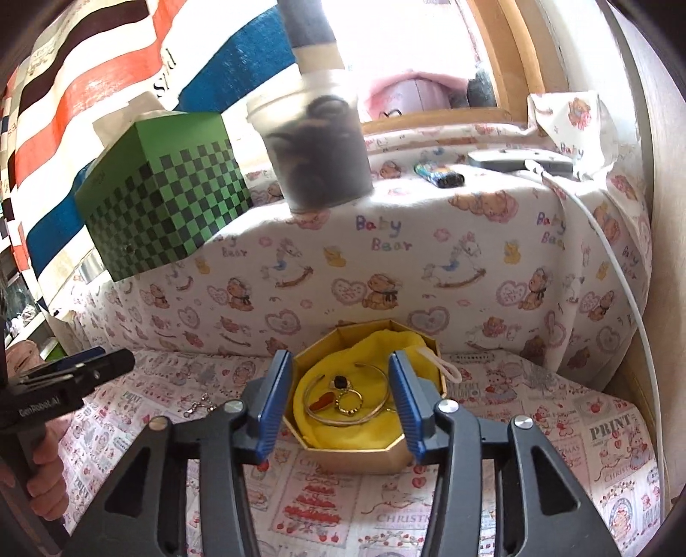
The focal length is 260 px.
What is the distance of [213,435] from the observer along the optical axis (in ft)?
0.203

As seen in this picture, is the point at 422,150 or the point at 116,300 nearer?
the point at 422,150

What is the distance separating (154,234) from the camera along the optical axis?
0.612ft

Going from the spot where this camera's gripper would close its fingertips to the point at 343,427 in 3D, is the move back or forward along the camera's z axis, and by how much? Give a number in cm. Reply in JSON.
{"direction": "forward", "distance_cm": 3.1}

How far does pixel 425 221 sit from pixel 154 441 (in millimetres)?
176

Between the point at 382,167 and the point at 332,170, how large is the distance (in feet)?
0.284

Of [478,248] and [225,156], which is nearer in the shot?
[478,248]

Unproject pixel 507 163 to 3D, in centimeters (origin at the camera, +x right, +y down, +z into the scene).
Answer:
(13.0, -9.8, 15.7)

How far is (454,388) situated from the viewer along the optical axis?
0.187 m

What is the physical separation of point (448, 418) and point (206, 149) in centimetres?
28.8

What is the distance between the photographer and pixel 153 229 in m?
0.184

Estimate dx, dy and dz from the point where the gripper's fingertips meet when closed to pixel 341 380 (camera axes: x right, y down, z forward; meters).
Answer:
(-0.001, 0.037, 0.074)

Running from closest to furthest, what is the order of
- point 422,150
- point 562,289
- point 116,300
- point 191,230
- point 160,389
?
point 562,289, point 191,230, point 422,150, point 160,389, point 116,300

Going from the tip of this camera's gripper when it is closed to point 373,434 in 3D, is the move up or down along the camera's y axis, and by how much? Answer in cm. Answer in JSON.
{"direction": "down", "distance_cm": 5.2}

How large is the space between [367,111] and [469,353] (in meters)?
0.315

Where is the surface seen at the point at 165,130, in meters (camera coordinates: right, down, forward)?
(-0.153, -0.139, 0.159)

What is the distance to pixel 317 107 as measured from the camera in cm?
15.0

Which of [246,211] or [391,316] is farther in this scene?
[246,211]

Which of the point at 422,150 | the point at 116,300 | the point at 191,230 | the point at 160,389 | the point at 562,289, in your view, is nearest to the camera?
the point at 562,289

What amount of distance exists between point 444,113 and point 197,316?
0.373 metres

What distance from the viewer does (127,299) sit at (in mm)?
288

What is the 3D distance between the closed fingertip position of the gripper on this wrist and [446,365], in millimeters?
74

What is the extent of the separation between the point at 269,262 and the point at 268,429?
0.503ft

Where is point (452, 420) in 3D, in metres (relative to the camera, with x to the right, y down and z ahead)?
(0.035, 0.041, 0.069)

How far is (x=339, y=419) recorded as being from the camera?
0.566 ft

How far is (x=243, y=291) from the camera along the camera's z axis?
0.752ft

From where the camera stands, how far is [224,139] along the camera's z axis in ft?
0.788
